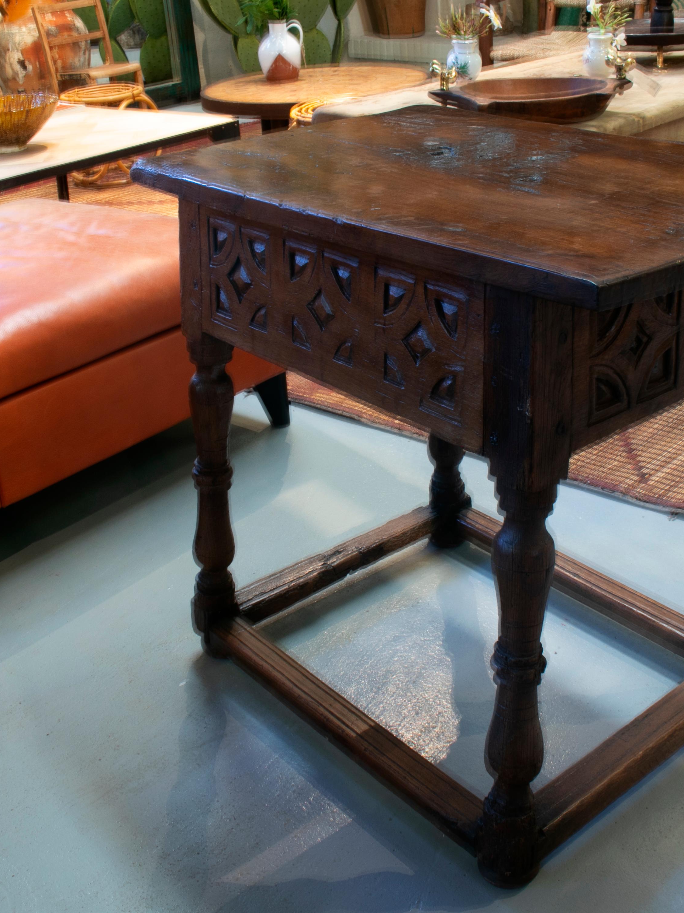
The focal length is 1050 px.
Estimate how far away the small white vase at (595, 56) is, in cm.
266.8
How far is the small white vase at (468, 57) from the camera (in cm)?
271.3
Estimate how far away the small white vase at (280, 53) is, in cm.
410.5
